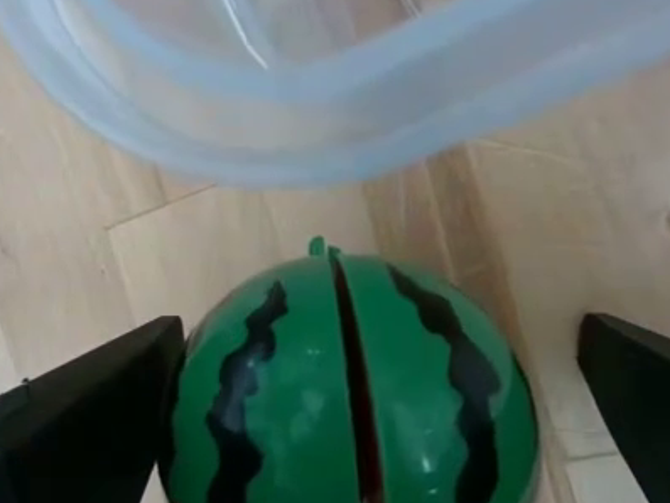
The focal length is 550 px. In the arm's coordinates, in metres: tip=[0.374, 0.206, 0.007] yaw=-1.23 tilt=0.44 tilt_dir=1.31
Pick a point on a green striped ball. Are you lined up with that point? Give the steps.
Green striped ball: pixel (353, 394)
Going straight down, the gripper lands at: (382, 336)
Error right in the picture ≈ 0.006 m (measured parallel to the ground, though from here the point appears left of the landing spot)
Error up in the picture ≈ 0.001 m
Picture right, in the arm's axes = (cos(yaw), sin(yaw)) = (cos(-1.23), sin(-1.23)) = (0.334, -0.942)
Picture up, in the arm's axes = (-sin(yaw), cos(yaw)) = (0.942, 0.334)
Move = error right · picture right + error up · picture up = 0.006 · (0.334, -0.942) + 0.001 · (0.942, 0.334) = (0.003, -0.005) m
Goal = tip + move = (0.374, 0.206) + (0.003, -0.005) = (0.377, 0.201) m
Length of the move = √(0.003² + (-0.005)²) = 0.006 m
Lined up (within 0.02 m)? 0.006 < 0.02, so yes
